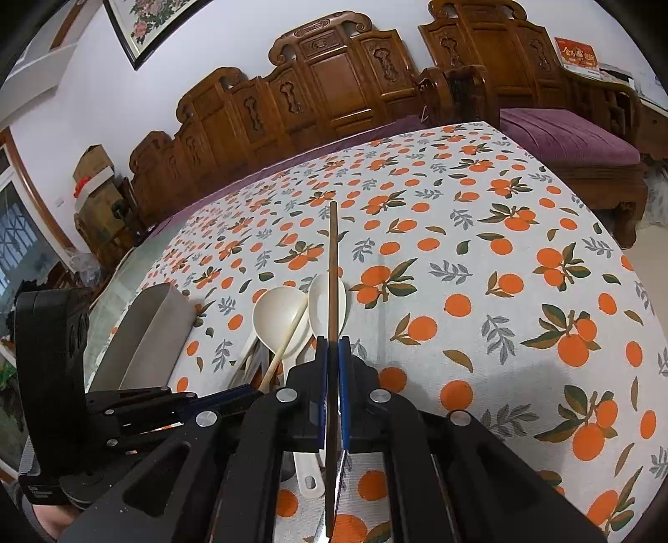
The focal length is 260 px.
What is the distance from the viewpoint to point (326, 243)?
0.300 m

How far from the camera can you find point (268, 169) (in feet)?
3.738

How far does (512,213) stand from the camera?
0.215 metres

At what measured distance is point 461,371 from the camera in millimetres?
144

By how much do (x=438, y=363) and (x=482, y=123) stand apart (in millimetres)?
545

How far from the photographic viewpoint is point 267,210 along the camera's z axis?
0.450 m

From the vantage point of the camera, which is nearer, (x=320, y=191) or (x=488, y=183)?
(x=488, y=183)

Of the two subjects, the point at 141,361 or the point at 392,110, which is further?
the point at 392,110

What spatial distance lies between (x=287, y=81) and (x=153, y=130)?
1068mm

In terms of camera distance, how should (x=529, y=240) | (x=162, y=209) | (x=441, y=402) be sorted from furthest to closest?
(x=162, y=209) > (x=529, y=240) > (x=441, y=402)

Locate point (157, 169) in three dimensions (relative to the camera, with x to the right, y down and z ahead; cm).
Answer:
(-124.7, -80.2, 139.4)

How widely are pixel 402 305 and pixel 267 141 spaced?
1.273m

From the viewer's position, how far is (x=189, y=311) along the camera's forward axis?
29.5cm

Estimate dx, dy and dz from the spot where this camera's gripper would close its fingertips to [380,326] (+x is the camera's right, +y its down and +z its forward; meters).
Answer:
(0.036, -0.003, 0.065)

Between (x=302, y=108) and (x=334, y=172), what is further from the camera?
(x=302, y=108)

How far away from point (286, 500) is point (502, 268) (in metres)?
0.239

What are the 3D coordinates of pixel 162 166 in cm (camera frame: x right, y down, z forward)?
(-118.9, -80.4, 137.6)

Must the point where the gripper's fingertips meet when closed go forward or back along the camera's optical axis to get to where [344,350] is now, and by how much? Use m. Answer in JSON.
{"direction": "back", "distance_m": 0.021}

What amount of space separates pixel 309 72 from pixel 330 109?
0.229 metres

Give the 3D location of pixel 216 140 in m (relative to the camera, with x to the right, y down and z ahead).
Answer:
(-0.663, -0.811, 1.209)

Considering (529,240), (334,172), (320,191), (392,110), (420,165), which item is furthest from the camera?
(392,110)

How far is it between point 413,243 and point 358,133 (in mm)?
1022

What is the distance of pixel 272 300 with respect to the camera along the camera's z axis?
0.231 metres

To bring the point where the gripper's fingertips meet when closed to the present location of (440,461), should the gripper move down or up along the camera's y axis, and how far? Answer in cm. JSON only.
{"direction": "down", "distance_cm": 1.7}

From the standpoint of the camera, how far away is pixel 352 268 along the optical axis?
25.2cm

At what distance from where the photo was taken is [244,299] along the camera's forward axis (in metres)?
0.289

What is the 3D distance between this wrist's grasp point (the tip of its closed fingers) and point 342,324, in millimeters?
77
